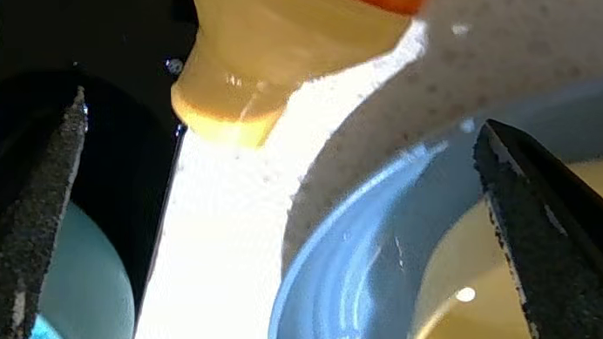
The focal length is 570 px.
Along the camera's viewing axis, the surface at column 363, row 212 is 170 mm out.
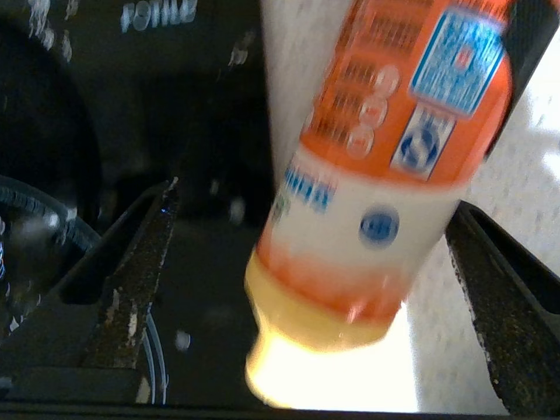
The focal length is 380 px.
Along the camera's viewing axis, the surface at column 65, row 234 is 164 mm out.
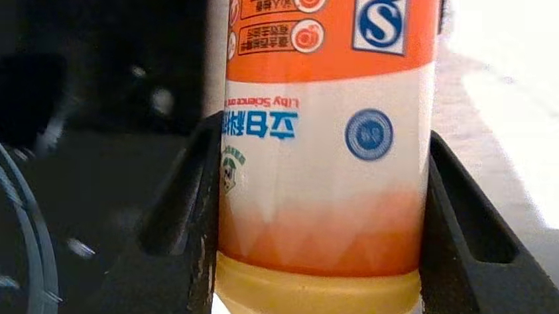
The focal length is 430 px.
Along the camera's viewing axis, the surface at column 489, row 256 is 92 mm out.
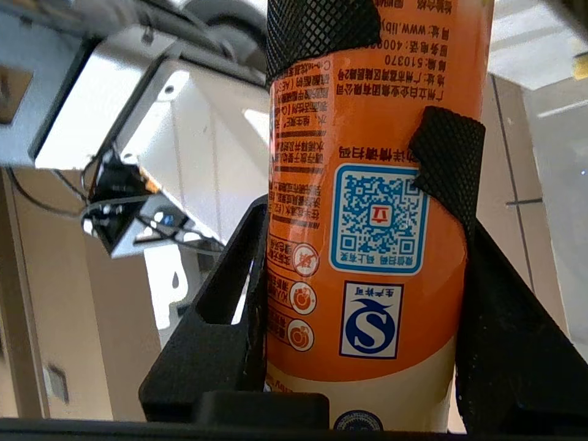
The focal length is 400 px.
Along the camera's viewing axis, the surface at column 185, row 239 is 565 mm out.
